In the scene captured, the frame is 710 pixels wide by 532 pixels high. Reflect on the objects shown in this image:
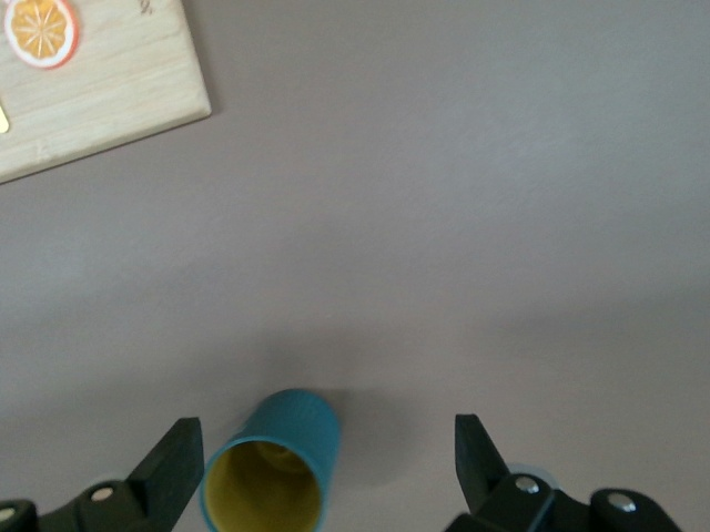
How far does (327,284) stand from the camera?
349 millimetres

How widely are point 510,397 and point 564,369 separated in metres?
0.05

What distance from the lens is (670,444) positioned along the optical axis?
0.33 m

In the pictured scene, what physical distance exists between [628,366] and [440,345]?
0.15 m

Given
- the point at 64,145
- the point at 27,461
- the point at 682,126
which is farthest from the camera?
the point at 27,461

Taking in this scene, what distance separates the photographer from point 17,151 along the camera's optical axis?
34.5 cm

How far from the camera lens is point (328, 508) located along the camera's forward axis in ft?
1.18

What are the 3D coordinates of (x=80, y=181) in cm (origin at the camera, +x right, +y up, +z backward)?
(-23.3, 7.3, -35.7)

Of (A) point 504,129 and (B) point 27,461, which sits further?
(B) point 27,461

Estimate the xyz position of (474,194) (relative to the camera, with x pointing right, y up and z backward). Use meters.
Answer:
(0.091, 0.057, -0.336)

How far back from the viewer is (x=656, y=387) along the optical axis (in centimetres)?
33.2

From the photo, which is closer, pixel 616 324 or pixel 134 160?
pixel 616 324

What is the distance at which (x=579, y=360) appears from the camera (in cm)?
33.5

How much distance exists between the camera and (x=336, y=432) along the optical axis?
332mm

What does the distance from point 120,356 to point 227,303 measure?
0.11 meters

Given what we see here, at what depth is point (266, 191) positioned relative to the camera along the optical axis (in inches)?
13.73

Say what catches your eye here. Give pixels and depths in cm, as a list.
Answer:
- cup [273,467]: 34.2 cm
- cutting board [89,89]: 33.9 cm

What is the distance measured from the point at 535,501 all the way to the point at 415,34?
0.33 meters
